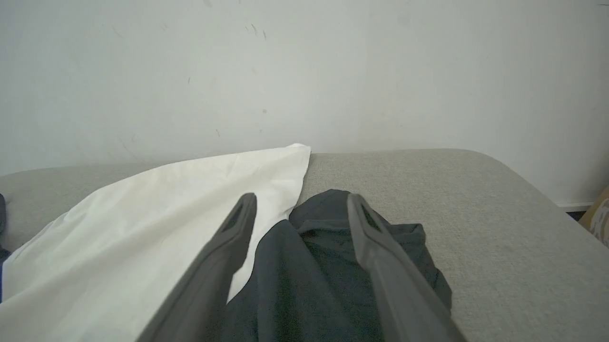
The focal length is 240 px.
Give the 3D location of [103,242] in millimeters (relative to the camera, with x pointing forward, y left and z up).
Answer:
(258, 227, -82)

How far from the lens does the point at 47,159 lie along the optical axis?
0.685 meters

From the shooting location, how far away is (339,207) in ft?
0.874

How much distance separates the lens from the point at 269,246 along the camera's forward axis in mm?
211

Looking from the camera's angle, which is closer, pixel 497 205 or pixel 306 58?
pixel 497 205

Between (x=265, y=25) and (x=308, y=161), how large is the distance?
0.926 feet

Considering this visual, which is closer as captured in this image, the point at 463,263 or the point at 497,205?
the point at 463,263

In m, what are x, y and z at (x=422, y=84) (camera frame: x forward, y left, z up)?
(0.484, -0.251, 0.181)

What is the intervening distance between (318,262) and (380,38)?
0.431 metres

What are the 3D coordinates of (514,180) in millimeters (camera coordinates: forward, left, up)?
(327, -306, -14)

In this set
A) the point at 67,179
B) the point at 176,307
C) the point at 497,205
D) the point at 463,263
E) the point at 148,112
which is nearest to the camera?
the point at 176,307

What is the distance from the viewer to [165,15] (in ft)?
1.436

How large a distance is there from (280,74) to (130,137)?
0.444 meters

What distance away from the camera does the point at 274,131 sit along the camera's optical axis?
56.9cm

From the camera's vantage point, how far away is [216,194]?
321mm

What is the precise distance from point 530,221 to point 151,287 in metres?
0.400

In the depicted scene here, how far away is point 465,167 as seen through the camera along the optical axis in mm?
360

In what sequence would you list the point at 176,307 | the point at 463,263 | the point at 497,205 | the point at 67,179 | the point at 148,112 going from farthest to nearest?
the point at 148,112 > the point at 67,179 > the point at 497,205 > the point at 463,263 > the point at 176,307

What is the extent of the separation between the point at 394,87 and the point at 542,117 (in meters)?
0.349

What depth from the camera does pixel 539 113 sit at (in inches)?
19.35

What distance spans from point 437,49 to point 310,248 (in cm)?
45.9

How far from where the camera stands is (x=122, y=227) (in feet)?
0.905

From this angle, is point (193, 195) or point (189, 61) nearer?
point (193, 195)
